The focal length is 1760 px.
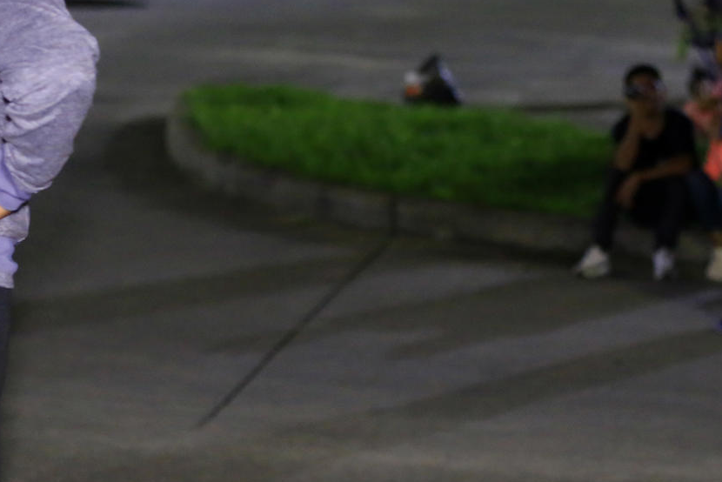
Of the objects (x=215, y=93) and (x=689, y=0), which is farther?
(x=689, y=0)

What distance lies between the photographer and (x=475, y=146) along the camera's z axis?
37.7 ft

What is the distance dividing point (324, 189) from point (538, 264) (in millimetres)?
1527

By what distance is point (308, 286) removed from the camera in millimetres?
8596

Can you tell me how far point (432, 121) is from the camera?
12372mm

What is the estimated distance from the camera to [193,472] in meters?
5.89

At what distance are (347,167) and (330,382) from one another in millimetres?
3685

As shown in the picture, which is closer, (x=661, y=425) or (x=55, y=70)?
(x=55, y=70)

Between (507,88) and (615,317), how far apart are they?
7442mm

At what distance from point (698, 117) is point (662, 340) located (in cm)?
291

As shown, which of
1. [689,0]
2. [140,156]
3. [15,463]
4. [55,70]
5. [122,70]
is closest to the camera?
[55,70]

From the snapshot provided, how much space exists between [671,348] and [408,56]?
1005 centimetres

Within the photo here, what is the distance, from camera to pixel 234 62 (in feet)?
54.9

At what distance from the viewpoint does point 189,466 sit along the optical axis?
596cm

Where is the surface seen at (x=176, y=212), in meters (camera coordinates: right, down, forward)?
(-1.09, -0.17, 10.34)

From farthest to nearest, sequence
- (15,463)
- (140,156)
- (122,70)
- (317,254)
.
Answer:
(122,70)
(140,156)
(317,254)
(15,463)

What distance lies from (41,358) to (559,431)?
2215 millimetres

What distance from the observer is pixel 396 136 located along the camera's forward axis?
38.5 feet

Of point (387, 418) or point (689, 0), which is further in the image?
point (689, 0)

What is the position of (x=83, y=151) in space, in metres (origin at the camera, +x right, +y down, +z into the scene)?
(-1.93, -0.62, 12.24)

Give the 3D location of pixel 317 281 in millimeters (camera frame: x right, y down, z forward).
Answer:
(-213, 201, 8720)

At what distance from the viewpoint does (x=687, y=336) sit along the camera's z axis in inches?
310

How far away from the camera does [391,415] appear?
6612mm
